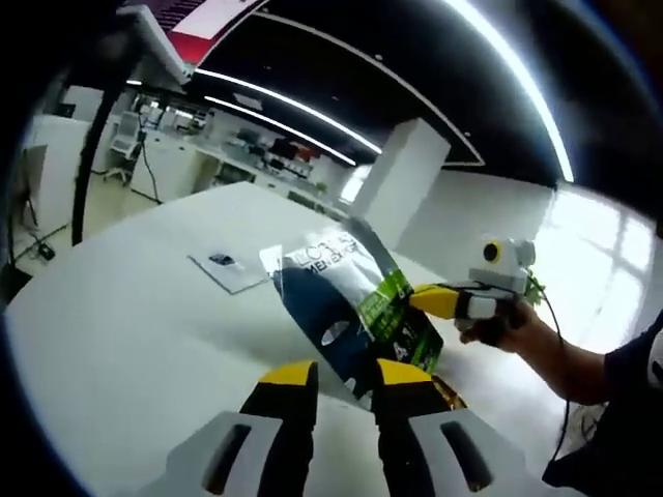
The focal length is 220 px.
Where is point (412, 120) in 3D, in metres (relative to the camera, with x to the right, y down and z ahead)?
(1.048, -2.066, 2.627)

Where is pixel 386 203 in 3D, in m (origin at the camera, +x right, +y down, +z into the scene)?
(0.611, -0.774, 2.850)

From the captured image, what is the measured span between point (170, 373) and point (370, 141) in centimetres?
509.4

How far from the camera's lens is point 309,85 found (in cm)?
301.5

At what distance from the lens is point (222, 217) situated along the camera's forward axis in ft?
0.96

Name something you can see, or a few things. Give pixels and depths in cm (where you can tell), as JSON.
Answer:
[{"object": "small flat card", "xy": [231, 271], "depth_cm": 18.3}, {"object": "pouch", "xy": [347, 311], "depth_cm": 13.4}, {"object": "white table", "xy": [124, 321]}]

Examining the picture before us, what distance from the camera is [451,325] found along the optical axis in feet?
1.27

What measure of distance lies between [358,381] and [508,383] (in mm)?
314

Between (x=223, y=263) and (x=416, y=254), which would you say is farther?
(x=416, y=254)

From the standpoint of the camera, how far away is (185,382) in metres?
0.07

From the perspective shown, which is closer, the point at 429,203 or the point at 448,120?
the point at 448,120

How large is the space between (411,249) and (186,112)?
5.98m

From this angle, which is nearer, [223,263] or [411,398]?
[411,398]

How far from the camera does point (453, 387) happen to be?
0.18 meters

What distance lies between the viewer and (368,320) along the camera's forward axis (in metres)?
0.14

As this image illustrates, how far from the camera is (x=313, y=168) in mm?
5131

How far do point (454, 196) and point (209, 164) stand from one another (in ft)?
12.66

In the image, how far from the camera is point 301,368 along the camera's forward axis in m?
0.09
